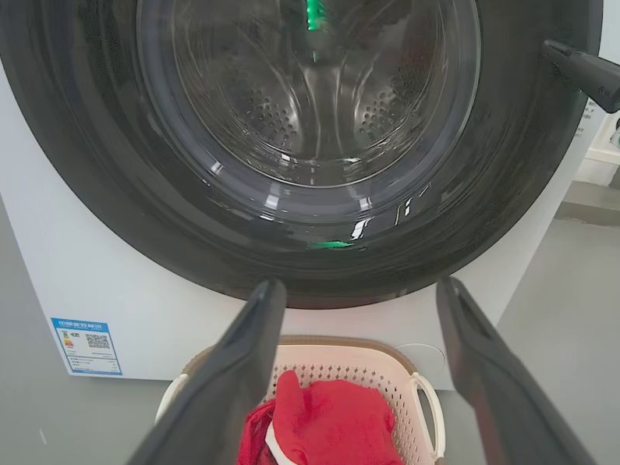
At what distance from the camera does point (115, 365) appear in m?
0.561 metres
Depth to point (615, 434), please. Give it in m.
0.546 metres
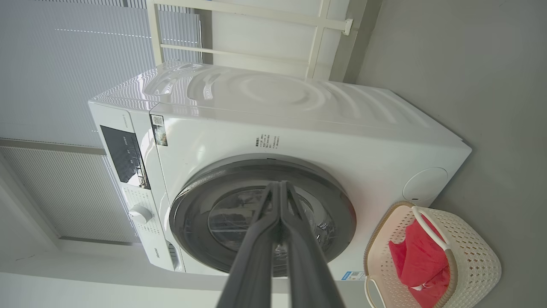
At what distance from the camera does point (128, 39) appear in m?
1.125 metres
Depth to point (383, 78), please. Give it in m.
0.908 metres
